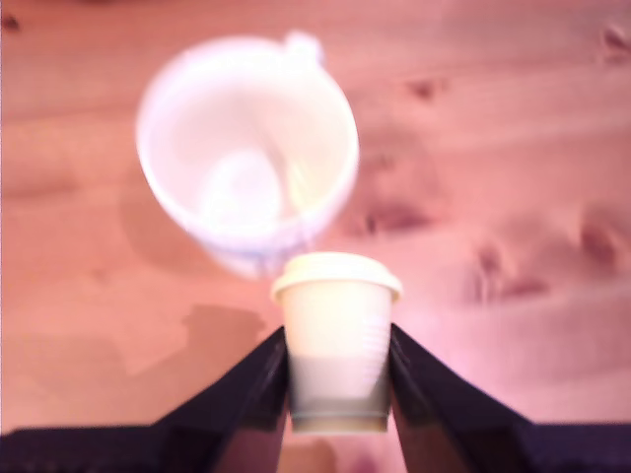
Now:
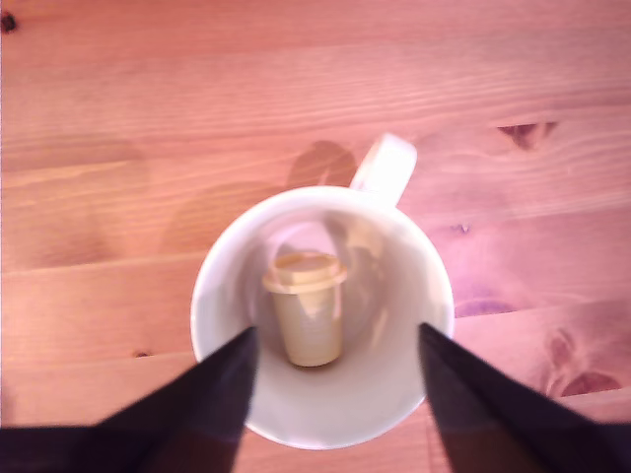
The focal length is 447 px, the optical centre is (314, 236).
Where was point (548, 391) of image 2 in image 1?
[485, 296]
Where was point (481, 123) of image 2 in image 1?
[389, 82]
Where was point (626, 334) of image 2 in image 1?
[543, 241]
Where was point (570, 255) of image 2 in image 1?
[479, 177]
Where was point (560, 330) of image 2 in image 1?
[483, 239]
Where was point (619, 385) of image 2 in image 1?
[549, 289]
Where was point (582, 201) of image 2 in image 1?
[480, 136]
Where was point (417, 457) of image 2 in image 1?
hidden
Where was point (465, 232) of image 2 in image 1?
[388, 162]
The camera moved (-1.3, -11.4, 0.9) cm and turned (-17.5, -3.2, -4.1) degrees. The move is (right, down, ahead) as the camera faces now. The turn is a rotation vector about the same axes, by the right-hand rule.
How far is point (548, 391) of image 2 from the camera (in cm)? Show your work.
Match in image 1: (485, 296)
Lens distortion: small
Without the rotation = (485, 296) rotated by (17.5, 3.2, 4.1) degrees = (515, 172)
Parallax in y = 172 − 391 = -219 px
Pixels from centre = 172 − 236 = -64 px
Depth = (focal length × move down − pixels from centre × move ahead) ÷ parallax = (447 × (-11.4) − (-64) × 0.9) ÷ (-219) = (-5095.8 − (-57.6)) ÷ (-219) = -5038.2 ÷ (-219) = 23.0 cm
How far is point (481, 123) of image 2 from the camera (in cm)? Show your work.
Match in image 1: (389, 82)
Lens distortion: small
Without the rotation = (389, 82) rotated by (17.5, 3.2, 4.1) degrees = (449, -90)
Parallax in y = -90 − 123 = -213 px
Pixels from centre = -90 − 236 = -326 px
Depth = (focal length × move down − pixels from centre × move ahead) ÷ parallax = (447 × (-11.4) − (-326) × 0.9) ÷ (-213) = (-5095.8 − (-293.4)) ÷ (-213) = -4802.4 ÷ (-213) = 22.5 cm
